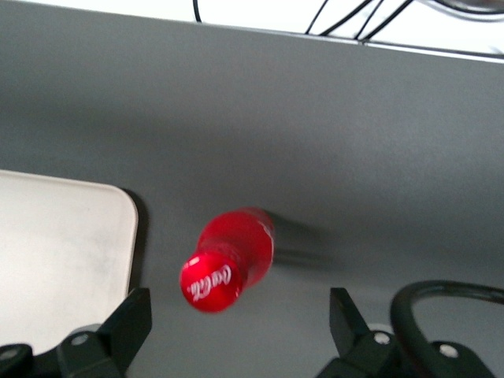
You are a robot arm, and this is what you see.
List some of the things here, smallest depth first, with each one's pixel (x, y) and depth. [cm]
1. red Coca-Cola bottle: [234, 251], 14.1 cm
2. white tray: [67, 246], 31.8 cm

